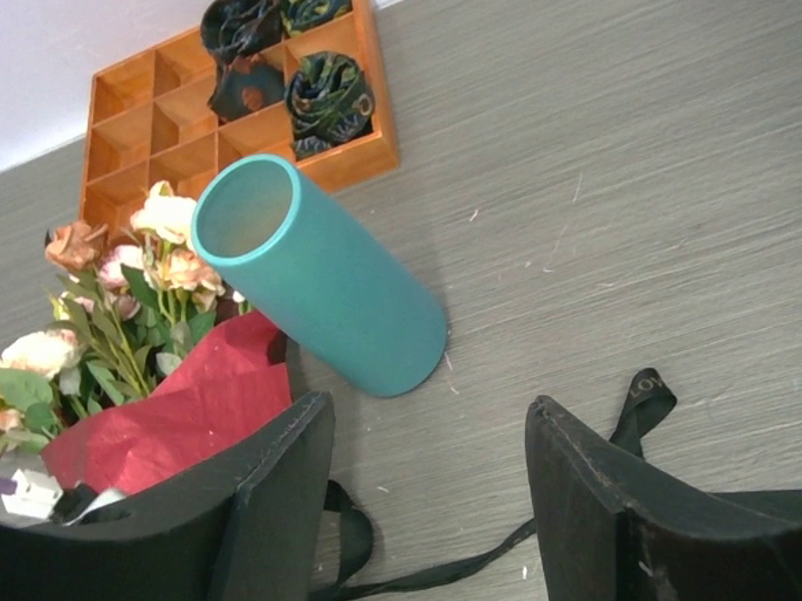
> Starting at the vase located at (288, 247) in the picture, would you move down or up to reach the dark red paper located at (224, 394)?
Down.
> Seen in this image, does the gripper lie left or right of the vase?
Right.
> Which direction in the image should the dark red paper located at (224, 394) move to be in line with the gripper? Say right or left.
Right.
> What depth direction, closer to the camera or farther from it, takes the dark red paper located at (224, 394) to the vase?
Closer.
